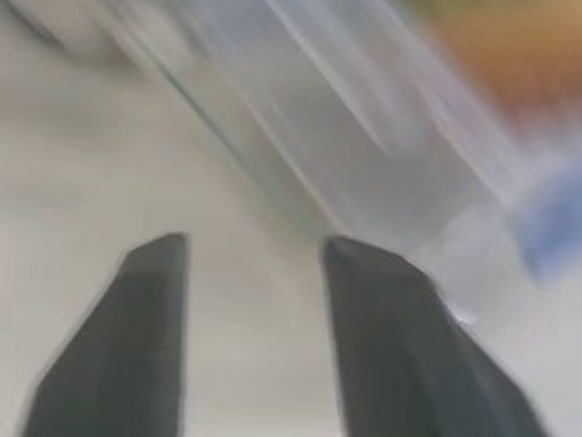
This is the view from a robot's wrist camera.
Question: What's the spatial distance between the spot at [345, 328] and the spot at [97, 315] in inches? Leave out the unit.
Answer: 1.3

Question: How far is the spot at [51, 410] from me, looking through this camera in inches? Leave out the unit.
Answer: 2.4

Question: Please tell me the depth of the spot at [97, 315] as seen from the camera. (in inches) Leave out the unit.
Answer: 2.8

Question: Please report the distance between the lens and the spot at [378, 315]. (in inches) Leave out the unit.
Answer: 2.9

